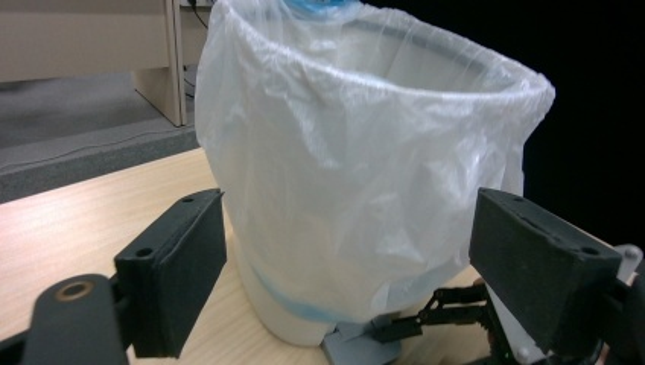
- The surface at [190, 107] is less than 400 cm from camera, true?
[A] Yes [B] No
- A
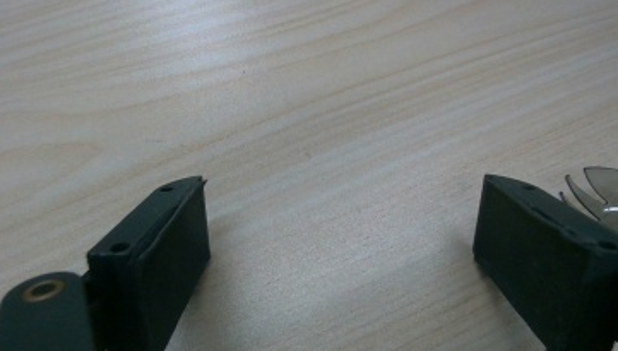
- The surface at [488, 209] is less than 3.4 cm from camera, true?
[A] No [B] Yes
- A
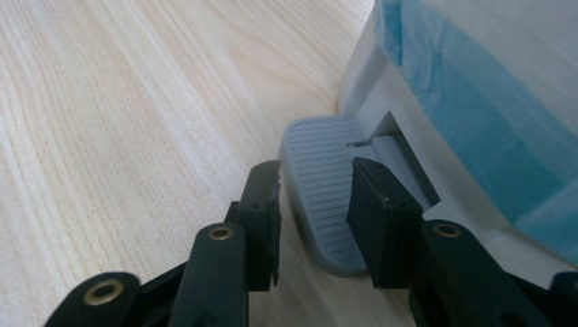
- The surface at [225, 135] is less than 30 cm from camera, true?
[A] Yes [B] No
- A
